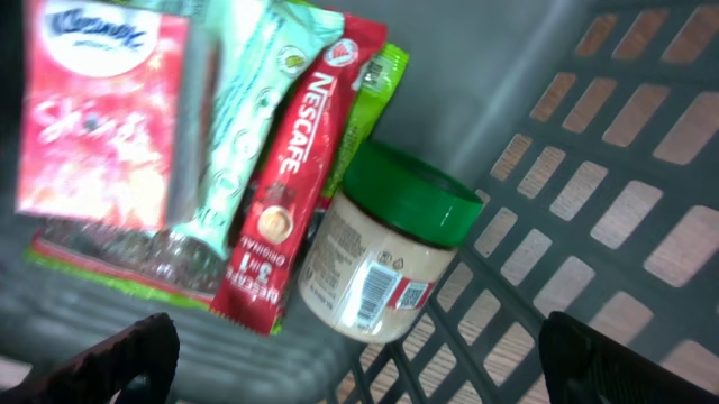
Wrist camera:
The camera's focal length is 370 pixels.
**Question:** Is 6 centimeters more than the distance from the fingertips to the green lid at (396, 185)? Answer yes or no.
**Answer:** no

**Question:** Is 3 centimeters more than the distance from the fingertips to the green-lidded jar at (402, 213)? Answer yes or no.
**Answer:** no

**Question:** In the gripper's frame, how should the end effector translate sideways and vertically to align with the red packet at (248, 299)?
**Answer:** left 5.4 centimeters, then down 4.9 centimeters

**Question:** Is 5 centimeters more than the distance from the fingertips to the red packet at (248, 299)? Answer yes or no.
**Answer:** no

